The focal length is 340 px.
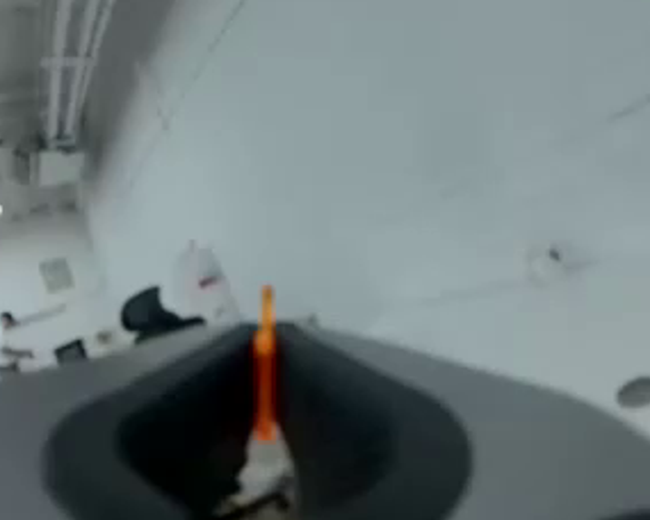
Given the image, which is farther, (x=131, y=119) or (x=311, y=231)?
(x=131, y=119)

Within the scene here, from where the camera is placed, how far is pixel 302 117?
122.5 centimetres

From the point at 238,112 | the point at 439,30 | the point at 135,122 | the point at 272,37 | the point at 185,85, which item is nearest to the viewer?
the point at 439,30

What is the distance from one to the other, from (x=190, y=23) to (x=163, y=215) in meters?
1.53

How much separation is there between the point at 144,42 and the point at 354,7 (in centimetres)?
177.2

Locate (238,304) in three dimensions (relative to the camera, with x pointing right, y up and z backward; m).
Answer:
(-0.523, -0.286, -2.119)

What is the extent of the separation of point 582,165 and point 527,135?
0.15m

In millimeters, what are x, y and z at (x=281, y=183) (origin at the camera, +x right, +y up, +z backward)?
(-183, 324, -1445)

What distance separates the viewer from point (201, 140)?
5.713 feet

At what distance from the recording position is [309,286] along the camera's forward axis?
1580 millimetres

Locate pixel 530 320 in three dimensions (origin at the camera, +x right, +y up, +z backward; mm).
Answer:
(486, -161, -808)

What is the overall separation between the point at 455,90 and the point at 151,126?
2132 mm

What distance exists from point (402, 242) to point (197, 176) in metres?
1.34

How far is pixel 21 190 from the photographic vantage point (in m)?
3.80

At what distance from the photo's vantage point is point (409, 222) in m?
1.12

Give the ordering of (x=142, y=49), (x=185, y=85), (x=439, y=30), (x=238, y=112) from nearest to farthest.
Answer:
(x=439, y=30), (x=238, y=112), (x=185, y=85), (x=142, y=49)

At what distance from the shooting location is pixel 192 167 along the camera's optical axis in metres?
1.92

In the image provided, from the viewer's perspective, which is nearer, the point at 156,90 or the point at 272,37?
the point at 272,37

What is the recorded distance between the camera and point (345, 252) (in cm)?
135.7

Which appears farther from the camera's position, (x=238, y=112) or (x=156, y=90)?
(x=156, y=90)

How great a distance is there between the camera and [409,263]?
1.18m

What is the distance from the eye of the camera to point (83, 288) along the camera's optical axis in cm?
498.7

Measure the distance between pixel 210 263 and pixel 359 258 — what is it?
1107 mm
